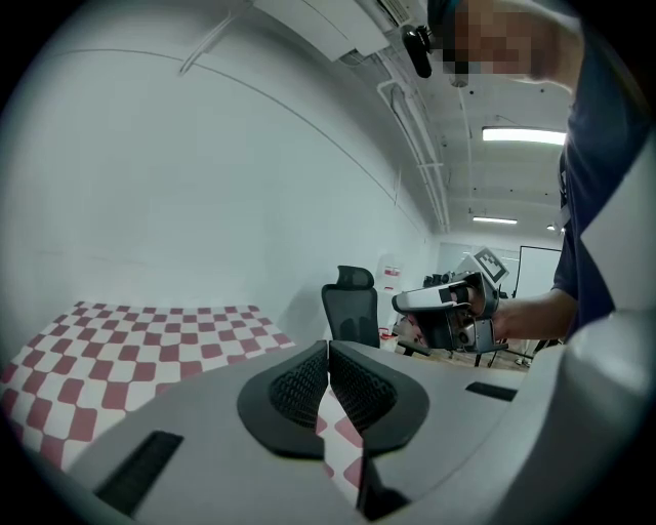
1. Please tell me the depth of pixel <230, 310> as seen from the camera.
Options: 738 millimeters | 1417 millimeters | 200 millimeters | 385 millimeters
738 millimeters
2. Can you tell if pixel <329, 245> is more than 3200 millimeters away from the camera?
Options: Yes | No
No
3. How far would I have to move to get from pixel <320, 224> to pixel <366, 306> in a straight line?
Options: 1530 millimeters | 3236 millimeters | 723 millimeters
723 millimeters
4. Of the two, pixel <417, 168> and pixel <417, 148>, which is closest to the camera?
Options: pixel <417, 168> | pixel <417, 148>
pixel <417, 148>
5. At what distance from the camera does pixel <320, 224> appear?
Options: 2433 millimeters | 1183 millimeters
1183 millimeters
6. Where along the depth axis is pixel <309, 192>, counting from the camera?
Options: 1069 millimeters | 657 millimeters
1069 millimeters
